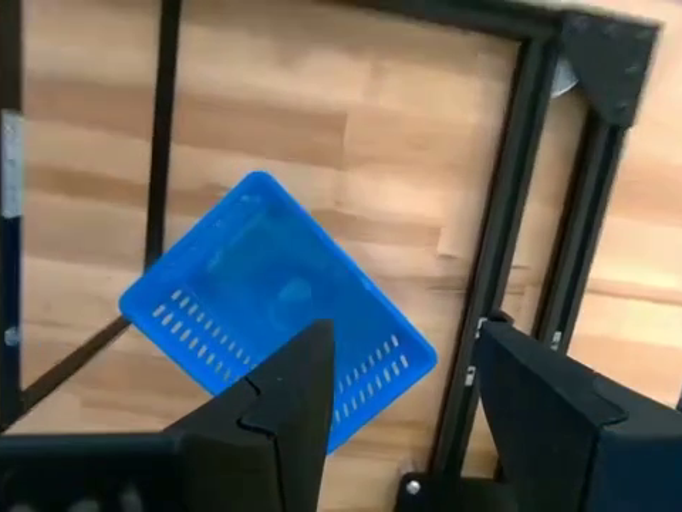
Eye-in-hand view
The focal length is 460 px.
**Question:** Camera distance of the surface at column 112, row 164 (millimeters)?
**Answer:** about 303 millimeters

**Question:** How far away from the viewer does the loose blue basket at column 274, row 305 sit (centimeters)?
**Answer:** about 32.7 centimeters

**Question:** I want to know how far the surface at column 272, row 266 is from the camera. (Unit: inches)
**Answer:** about 12.6 inches

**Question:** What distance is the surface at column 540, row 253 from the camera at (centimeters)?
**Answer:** about 32.4 centimeters

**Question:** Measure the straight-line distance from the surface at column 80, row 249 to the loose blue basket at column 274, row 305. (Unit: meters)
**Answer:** about 0.134 meters

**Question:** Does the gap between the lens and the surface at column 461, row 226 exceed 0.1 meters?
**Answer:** yes

